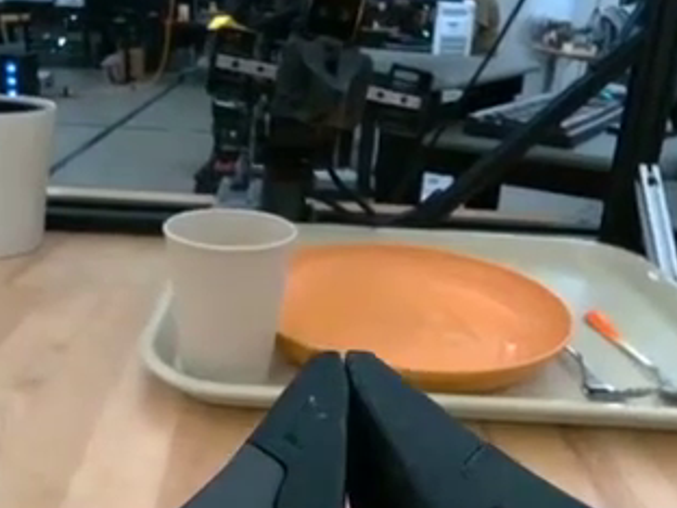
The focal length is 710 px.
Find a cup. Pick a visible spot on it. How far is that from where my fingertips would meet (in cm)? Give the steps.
Where the fingertips would meet: at (342, 391), depth ≈ 11.0 cm
Cup: at (244, 250), depth ≈ 40.1 cm
Forward = object depth - fingertip depth = 40.1 - 11.0 = 29.1 cm
Right of the fingertips ≈ -2.9 cm
Down from the fingertips ≈ -2.9 cm
Total distance = √(forward² + right² + down²) = √(29.1² + (-2.9)² + (-2.9)²) = 29.4 cm
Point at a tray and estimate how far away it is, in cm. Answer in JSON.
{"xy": [597, 274], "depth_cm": 69.1}
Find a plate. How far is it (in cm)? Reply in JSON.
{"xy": [461, 320], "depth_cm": 56.4}
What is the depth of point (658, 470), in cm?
40.0
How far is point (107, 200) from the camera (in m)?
0.793
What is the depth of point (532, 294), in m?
0.563
